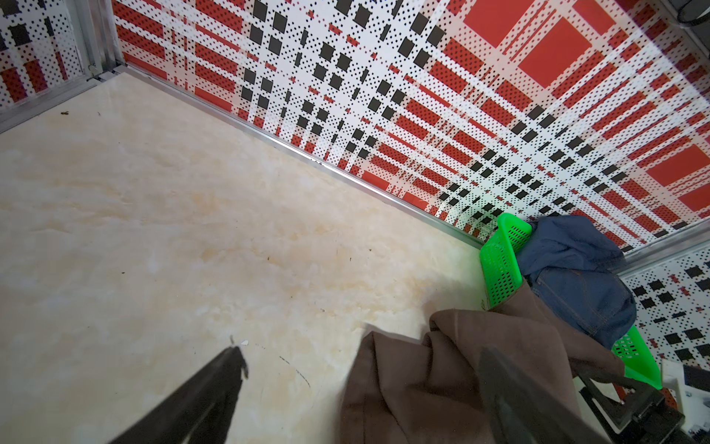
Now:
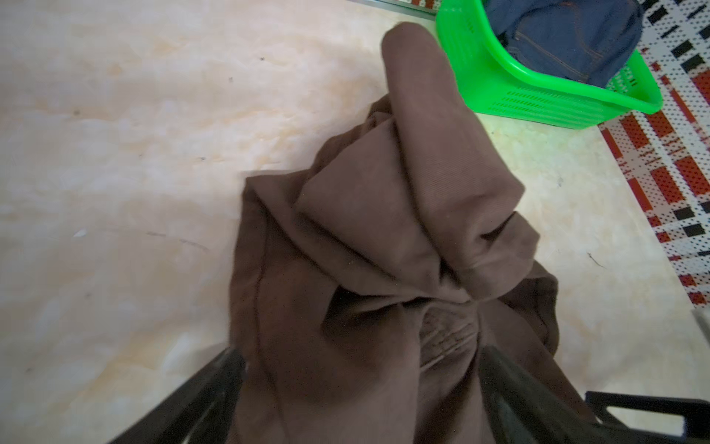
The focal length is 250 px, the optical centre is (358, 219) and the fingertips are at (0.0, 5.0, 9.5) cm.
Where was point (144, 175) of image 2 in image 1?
[289, 312]
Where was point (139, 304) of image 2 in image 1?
[259, 415]
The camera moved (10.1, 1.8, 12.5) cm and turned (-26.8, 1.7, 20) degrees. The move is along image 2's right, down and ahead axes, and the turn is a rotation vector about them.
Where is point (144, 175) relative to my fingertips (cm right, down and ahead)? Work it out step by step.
Same point in image 1: (289, 312)
Lens distortion: small
Without the rotation = (289, 312) rotated by (26.8, -1.7, -20) degrees = (301, 211)
Disparity in x = 301 - 144 = 157 px
Pixels from centre = 301 - 358 = -57 px
Depth = (focal length * move right - pixels from centre * move ahead) / disparity = (250 * 10.1 - (-57) * 12.5) / 157 = (2525 - (-712.5)) / 157 = 3237.5 / 157 = 20.6 cm
Right of the camera ~ -17.8 cm
Down from the camera ~ -3.4 cm
Offset = (right, down, depth) - fingertips = (-17.8, -3.4, 20.6) - (0.0, 5.0, 9.5) = (-17.8, -8.4, 11.1) cm
Is that point where the fingertips would close? no
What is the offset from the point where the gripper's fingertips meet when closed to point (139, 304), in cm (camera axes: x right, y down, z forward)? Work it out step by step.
Same point in image 1: (259, 415)
Lens distortion: small
Without the rotation = (259, 415) rotated by (26.8, -1.7, -20) degrees = (313, 288)
Disparity in x = 313 - 139 = 174 px
Pixels from centre = 313 - 358 = -45 px
Depth = (focal length * move right - pixels from centre * move ahead) / disparity = (250 * 10.1 - (-45) * 12.5) / 174 = (2525 - (-562.5)) / 174 = 3087.5 / 174 = 17.7 cm
Right of the camera ~ -15.6 cm
Down from the camera ~ 5.7 cm
Offset = (right, down, depth) - fingertips = (-15.6, 5.7, 17.7) - (0.0, 5.0, 9.5) = (-15.6, 0.7, 8.2) cm
Is that point where the fingertips would close? no
